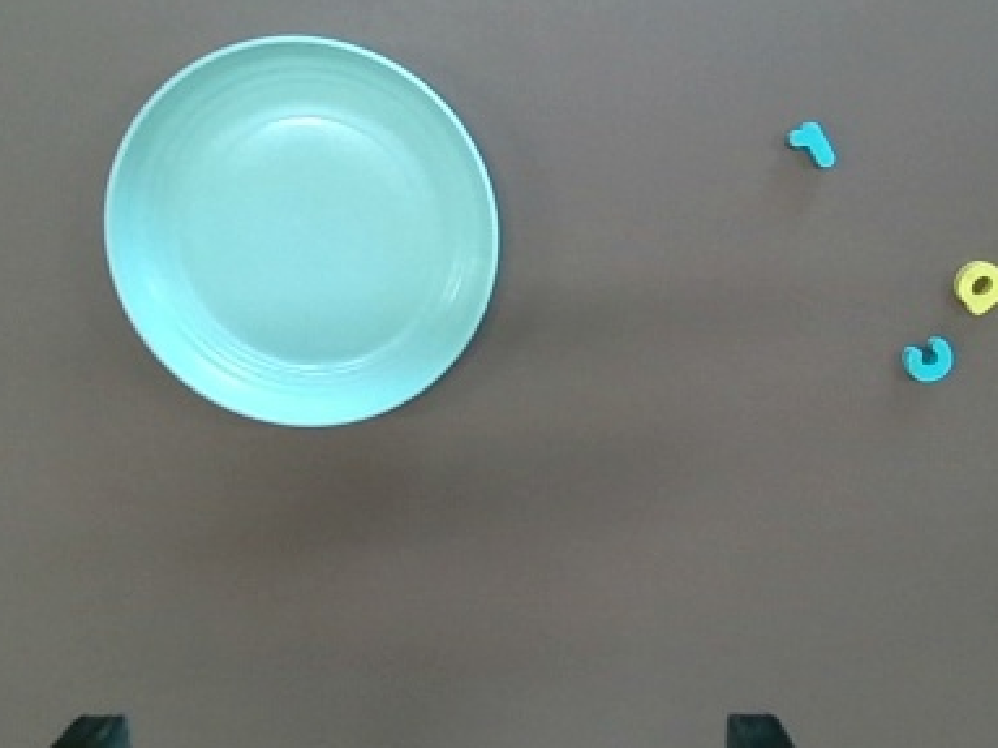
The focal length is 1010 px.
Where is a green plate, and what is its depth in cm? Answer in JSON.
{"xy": [306, 230], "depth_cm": 52.7}
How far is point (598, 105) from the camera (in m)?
0.518
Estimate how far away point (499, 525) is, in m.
0.574
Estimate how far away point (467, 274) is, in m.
0.525
